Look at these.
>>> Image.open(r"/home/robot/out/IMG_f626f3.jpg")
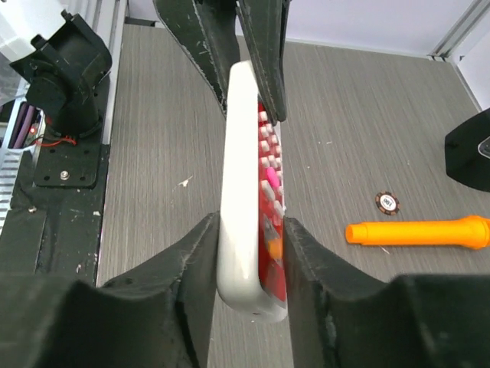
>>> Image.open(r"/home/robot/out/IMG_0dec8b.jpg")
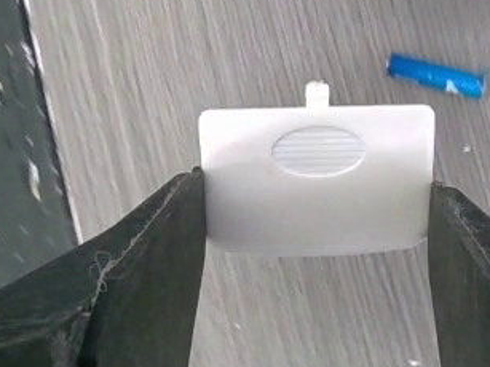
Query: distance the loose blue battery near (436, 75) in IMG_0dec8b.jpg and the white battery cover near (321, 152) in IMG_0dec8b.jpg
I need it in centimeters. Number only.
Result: 15.9
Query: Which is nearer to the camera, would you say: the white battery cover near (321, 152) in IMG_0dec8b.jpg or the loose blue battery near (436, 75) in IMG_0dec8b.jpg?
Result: white battery cover
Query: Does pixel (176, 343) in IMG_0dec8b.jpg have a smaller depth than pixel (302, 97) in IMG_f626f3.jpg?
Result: yes
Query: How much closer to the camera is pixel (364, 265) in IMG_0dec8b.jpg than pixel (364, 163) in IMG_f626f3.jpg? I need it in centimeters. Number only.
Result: 23.6
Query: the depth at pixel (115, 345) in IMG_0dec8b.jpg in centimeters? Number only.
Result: 8.4
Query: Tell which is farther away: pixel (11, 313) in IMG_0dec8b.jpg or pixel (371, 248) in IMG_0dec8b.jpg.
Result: pixel (371, 248) in IMG_0dec8b.jpg
